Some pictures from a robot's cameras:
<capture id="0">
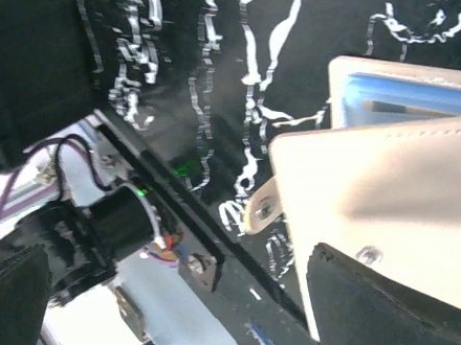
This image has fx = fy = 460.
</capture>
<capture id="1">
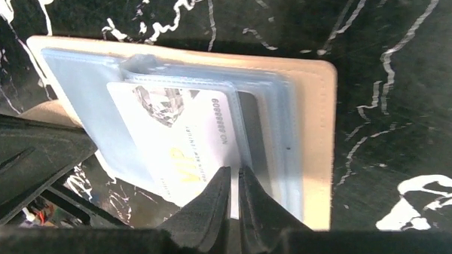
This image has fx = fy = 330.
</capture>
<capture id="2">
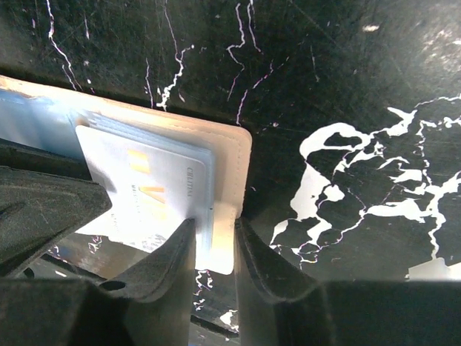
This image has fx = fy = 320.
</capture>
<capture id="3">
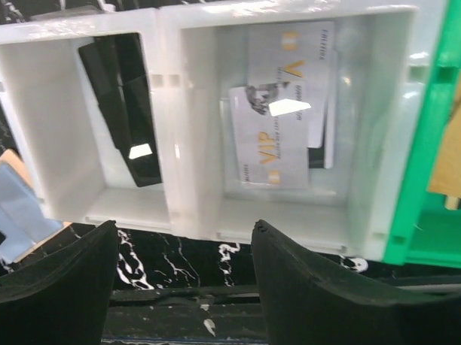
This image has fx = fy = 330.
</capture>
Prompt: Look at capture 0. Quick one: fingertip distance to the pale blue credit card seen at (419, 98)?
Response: 9.6 cm

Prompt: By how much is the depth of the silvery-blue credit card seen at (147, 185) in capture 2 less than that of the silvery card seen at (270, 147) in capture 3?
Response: 11.0 cm

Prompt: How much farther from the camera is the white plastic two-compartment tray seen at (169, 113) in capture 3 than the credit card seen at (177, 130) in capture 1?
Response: 3.7 cm

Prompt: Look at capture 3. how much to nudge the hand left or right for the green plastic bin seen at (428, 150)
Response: 11.5 cm right

